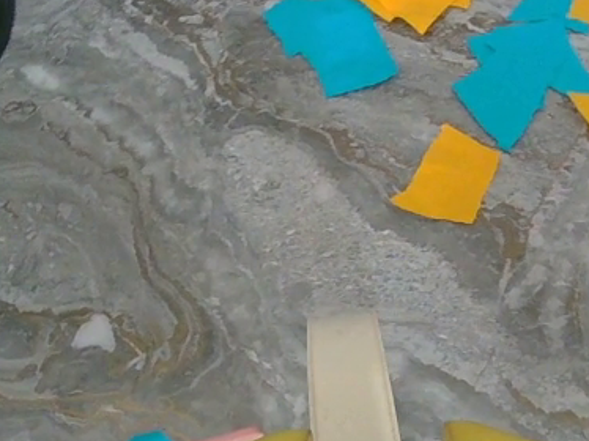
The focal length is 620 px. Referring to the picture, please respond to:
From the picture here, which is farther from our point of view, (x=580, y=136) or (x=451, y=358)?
(x=580, y=136)

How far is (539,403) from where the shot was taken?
241 mm

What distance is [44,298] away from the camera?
0.316m

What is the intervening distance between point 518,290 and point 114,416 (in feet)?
0.613

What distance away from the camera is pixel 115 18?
408 millimetres

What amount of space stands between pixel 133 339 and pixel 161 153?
10.5cm

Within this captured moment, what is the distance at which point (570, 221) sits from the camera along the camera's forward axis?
0.276m

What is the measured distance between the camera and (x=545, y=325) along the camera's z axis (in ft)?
0.839

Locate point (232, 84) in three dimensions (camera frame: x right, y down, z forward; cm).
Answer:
(-3.5, -7.8, 36.0)

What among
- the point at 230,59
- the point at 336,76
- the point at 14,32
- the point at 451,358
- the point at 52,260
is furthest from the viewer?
the point at 14,32

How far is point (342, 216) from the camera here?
30.3 cm

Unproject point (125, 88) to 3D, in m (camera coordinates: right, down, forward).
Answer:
(-0.098, -0.077, 0.375)

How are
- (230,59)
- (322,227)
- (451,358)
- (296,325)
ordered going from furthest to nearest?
(230,59) > (322,227) > (296,325) > (451,358)

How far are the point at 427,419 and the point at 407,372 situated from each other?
0.84 inches

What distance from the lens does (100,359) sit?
0.962 ft

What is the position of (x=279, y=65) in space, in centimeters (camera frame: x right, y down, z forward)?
(-0.8, -9.0, 36.1)

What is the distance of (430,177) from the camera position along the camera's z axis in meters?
0.303

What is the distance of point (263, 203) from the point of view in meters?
0.316

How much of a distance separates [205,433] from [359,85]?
0.195m

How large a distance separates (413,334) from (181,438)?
108 millimetres

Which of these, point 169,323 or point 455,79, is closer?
point 169,323

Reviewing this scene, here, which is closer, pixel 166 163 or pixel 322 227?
pixel 322 227

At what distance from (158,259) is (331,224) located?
3.43 inches
